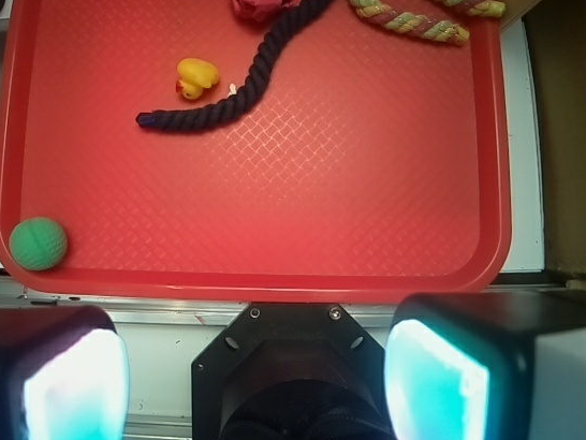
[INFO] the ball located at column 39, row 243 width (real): 4.5cm
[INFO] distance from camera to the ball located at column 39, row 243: 27.1cm
